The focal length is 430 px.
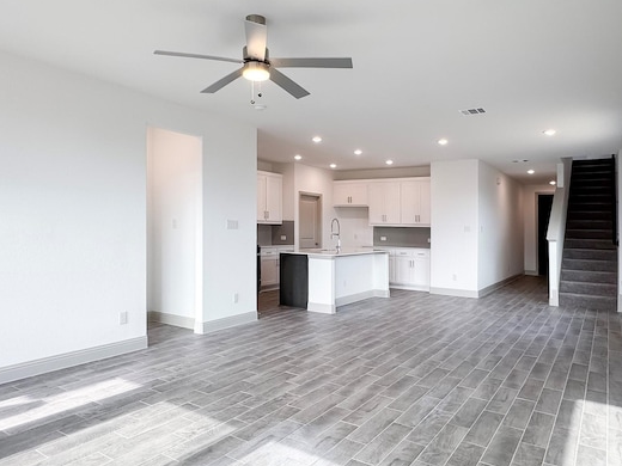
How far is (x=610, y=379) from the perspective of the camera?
148 inches

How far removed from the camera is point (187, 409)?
311 centimetres

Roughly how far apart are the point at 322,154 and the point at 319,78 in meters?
4.28

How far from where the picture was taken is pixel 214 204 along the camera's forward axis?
549 centimetres

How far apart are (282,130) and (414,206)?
13.9 feet

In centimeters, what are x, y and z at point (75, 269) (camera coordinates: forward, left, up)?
(412, 223, -35)

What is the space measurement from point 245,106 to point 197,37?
1865 mm

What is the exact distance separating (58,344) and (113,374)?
613 mm

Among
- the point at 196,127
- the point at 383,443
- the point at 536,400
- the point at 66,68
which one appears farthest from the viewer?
the point at 196,127

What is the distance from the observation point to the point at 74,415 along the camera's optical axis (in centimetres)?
302

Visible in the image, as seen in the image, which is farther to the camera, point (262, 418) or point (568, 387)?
point (568, 387)

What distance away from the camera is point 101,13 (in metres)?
2.96

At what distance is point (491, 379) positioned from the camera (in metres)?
3.75

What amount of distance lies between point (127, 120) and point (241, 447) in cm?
351

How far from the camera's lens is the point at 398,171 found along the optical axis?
1001 centimetres

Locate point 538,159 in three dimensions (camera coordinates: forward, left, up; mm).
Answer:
(8444, -4445, 1432)

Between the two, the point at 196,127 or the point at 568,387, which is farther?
the point at 196,127

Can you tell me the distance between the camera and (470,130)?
20.1 ft

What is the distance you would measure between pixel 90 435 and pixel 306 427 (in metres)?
1.37

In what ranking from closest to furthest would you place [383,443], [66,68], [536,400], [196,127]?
[383,443] < [536,400] < [66,68] < [196,127]

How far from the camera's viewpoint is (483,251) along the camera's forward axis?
8.61 m

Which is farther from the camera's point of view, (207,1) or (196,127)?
(196,127)

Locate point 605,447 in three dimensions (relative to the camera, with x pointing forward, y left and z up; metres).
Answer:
(2.56, -1.78, -1.29)
